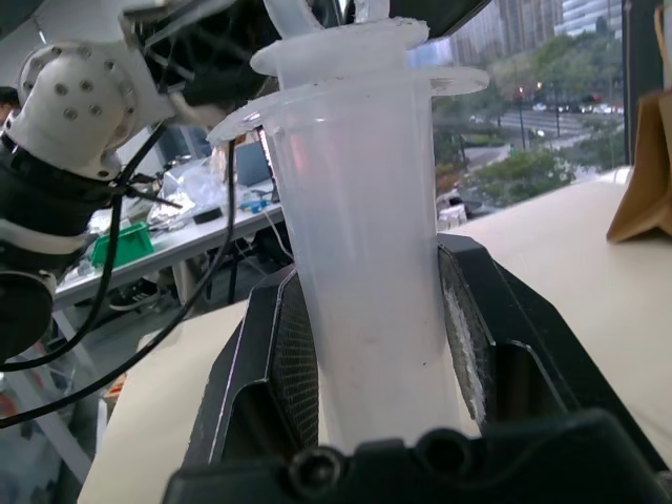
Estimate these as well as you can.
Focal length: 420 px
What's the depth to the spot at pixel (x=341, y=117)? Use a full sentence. From the lens, the spot at pixel (x=341, y=117) is about 7.6 centimetres away.
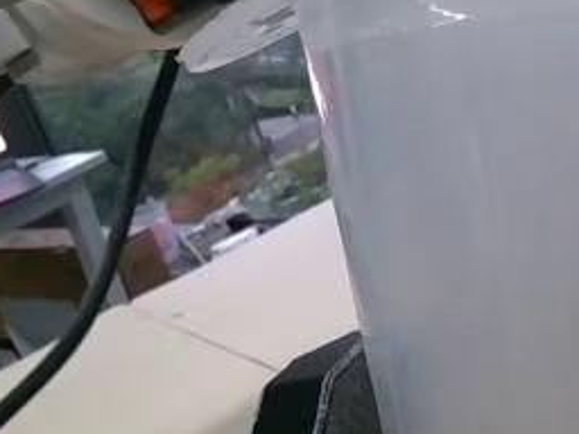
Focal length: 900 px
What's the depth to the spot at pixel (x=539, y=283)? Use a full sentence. From the lens, the spot at pixel (x=539, y=283) is about 8.2 centimetres away.
